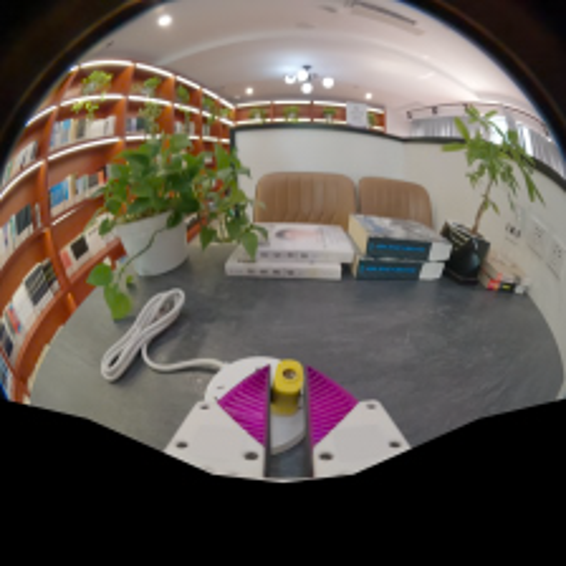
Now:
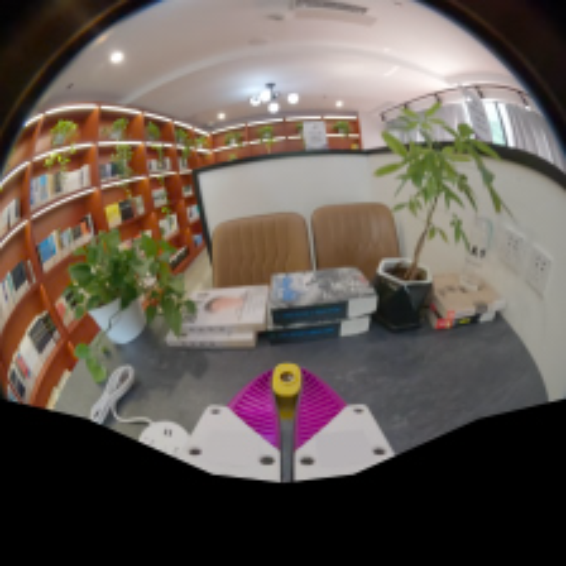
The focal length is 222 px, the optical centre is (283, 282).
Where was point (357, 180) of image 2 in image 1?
[392, 163]
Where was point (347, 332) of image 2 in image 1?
[424, 276]
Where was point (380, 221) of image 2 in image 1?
[418, 201]
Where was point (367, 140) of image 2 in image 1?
[391, 134]
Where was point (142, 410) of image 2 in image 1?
[197, 351]
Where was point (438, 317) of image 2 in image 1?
[489, 278]
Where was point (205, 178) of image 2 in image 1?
[243, 137]
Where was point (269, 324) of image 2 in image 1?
[360, 254]
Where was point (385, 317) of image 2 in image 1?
[453, 268]
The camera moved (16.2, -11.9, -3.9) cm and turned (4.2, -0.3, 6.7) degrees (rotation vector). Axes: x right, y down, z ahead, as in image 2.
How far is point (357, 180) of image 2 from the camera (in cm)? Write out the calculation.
In image 1: (392, 163)
Lens distortion: too large to triangulate
Depth ~ 129.5 cm
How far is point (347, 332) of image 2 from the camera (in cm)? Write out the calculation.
In image 1: (424, 276)
Lens distortion: too large to triangulate
Depth ~ 42.8 cm
